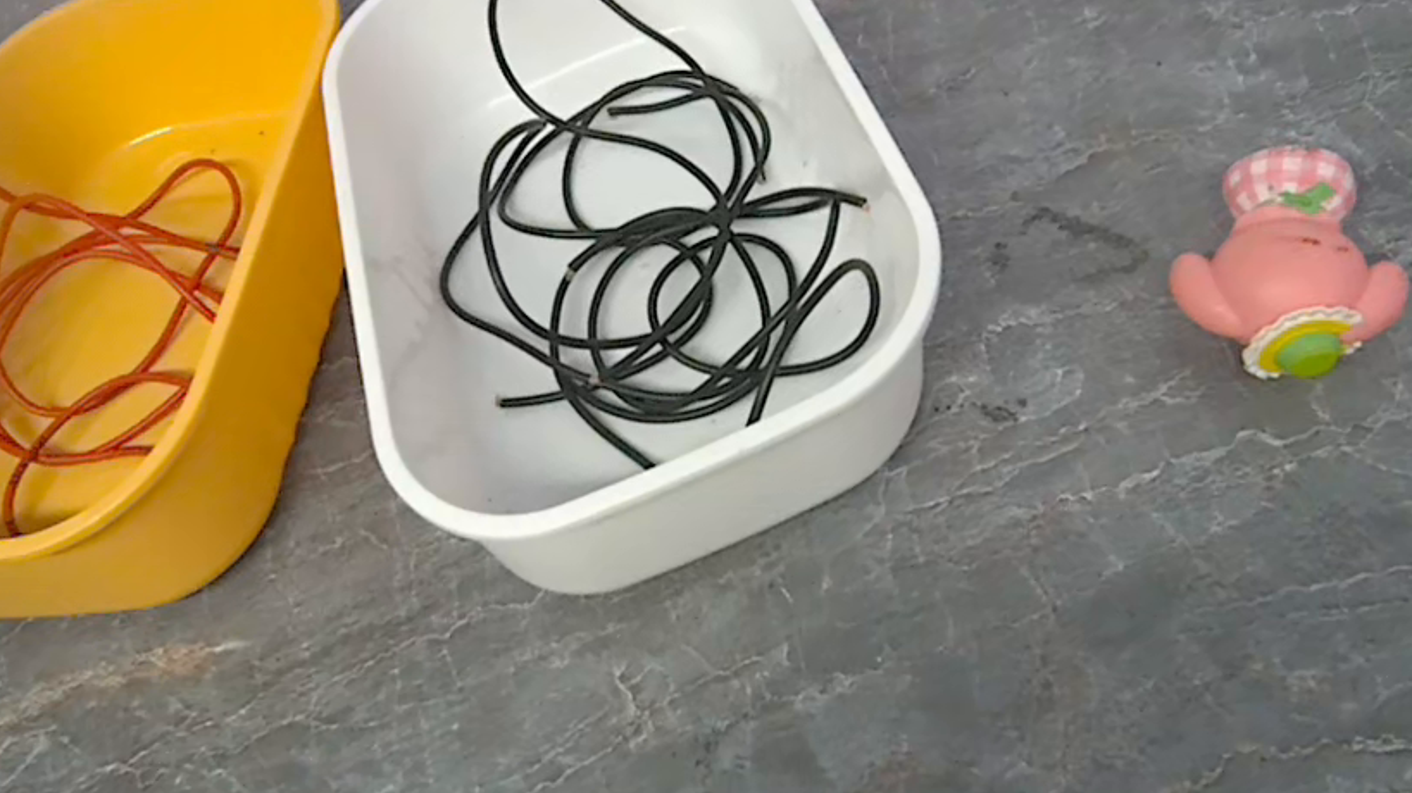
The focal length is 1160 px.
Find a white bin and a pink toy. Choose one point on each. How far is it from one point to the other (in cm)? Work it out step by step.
White bin: at (511, 476), depth ≈ 37.0 cm
Pink toy: at (1292, 288), depth ≈ 31.4 cm
Difference across the image ≈ 22.8 cm
Depth difference = 37.0 − 31.4 = 5.6 cm
Total distance = √(difference across the image² + depth difference²) = √(22.8² + 5.6²) = 23.5 cm
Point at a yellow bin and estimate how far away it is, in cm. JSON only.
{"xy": [154, 73], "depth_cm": 49.5}
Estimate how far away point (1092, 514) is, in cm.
32.7
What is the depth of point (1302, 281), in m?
0.314
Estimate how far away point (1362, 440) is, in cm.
32.2
